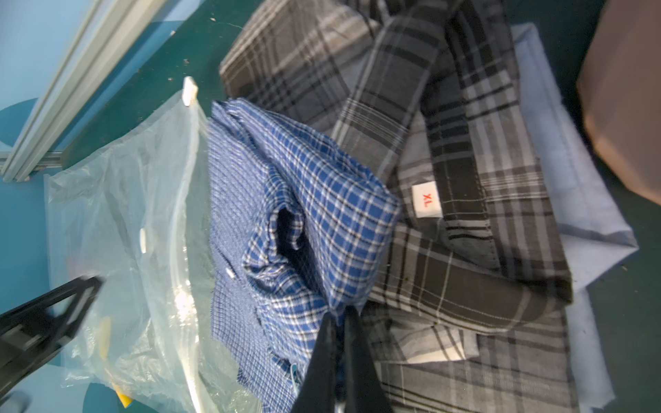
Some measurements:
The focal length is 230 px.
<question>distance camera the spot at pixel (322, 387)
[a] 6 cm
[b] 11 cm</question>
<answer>a</answer>
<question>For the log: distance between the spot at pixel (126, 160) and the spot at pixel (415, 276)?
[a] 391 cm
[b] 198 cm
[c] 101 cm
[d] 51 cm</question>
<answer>d</answer>
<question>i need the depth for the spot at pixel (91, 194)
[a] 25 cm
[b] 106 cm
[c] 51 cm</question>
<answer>c</answer>
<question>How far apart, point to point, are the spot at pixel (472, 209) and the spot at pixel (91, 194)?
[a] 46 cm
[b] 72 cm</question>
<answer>b</answer>
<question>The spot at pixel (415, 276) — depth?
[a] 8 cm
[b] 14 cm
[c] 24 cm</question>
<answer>b</answer>
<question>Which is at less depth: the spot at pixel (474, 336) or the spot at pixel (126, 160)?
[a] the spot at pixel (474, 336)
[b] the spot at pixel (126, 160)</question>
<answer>a</answer>
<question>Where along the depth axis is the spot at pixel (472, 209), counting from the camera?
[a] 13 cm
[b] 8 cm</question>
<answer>a</answer>
